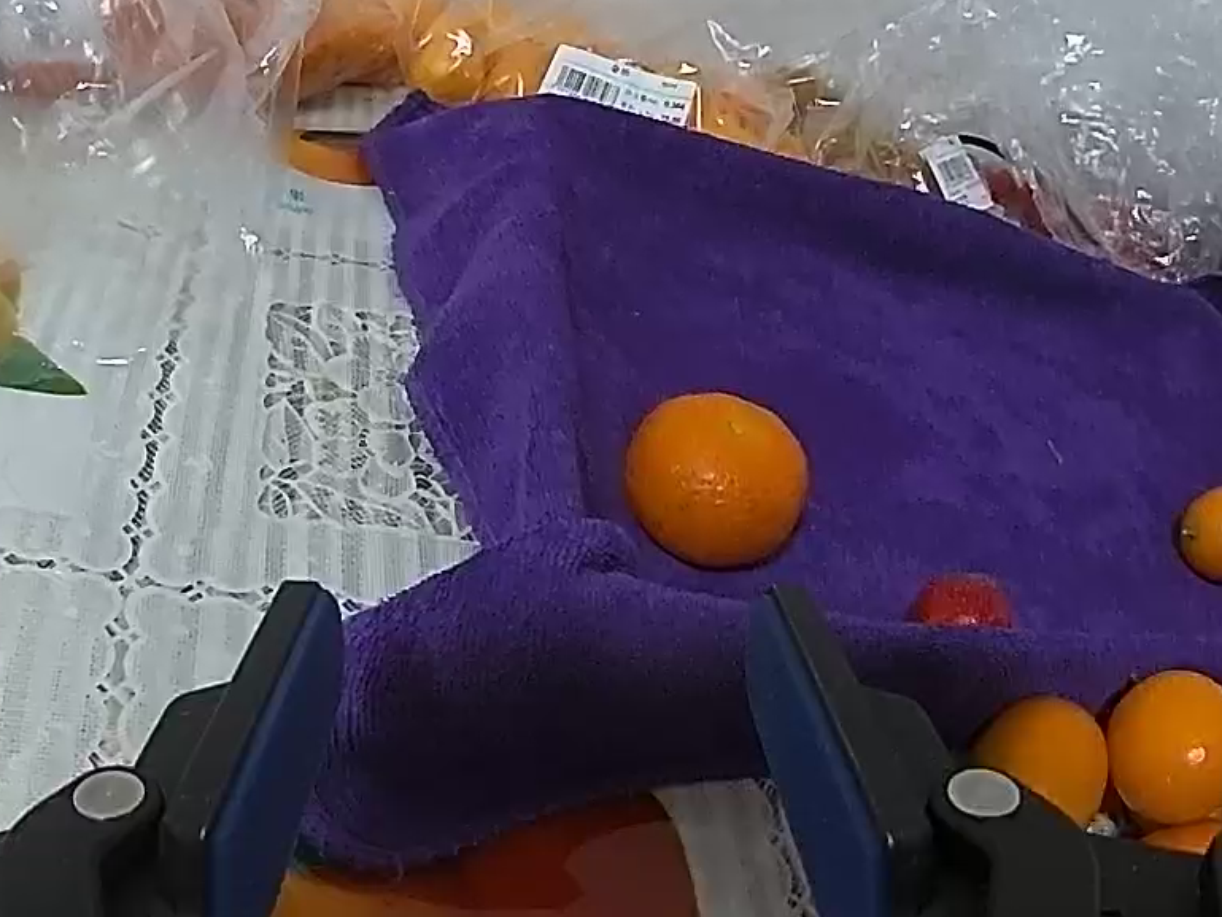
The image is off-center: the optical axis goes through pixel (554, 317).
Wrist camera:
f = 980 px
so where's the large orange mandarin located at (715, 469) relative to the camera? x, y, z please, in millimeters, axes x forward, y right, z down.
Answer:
(202, 35, 25)
